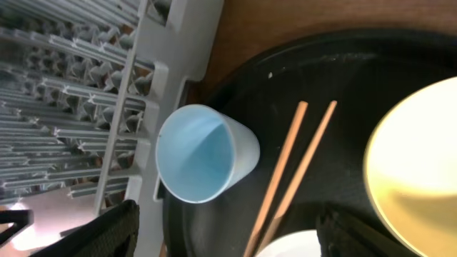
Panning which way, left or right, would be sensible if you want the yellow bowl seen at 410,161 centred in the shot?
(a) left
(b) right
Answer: (b) right
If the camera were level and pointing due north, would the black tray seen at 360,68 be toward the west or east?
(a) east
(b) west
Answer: (a) east
